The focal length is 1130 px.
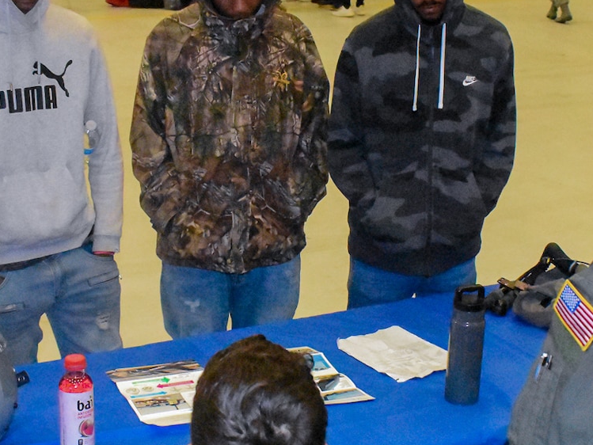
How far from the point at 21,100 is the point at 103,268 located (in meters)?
0.51

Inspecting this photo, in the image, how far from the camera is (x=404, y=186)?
3.20m

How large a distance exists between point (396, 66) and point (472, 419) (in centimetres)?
116

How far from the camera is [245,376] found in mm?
1470

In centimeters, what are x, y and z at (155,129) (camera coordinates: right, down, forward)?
(-39, -26, 315)

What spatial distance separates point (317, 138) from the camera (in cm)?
327

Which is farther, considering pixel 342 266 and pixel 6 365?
pixel 342 266

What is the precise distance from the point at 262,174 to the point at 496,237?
289cm

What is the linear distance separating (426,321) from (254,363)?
4.94 feet

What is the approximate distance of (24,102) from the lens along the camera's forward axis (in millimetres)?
2928

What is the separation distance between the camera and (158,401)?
241 centimetres

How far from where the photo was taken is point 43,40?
9.72 ft

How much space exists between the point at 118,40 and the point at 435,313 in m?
8.04

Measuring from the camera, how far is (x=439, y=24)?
3.19 m

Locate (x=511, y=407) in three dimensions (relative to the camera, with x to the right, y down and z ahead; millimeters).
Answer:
(475, 410, 2486)

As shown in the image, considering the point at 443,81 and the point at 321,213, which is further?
the point at 321,213

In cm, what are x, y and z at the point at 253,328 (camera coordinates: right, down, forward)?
(-11, 28, 291)

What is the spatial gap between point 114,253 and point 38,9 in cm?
68

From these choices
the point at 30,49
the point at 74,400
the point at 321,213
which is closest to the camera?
the point at 74,400

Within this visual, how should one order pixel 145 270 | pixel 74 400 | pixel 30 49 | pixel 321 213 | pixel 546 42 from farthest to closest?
pixel 546 42
pixel 321 213
pixel 145 270
pixel 30 49
pixel 74 400

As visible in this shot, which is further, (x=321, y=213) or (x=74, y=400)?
(x=321, y=213)

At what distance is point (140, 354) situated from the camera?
2.68 metres

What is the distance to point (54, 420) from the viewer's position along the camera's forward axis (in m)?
2.32
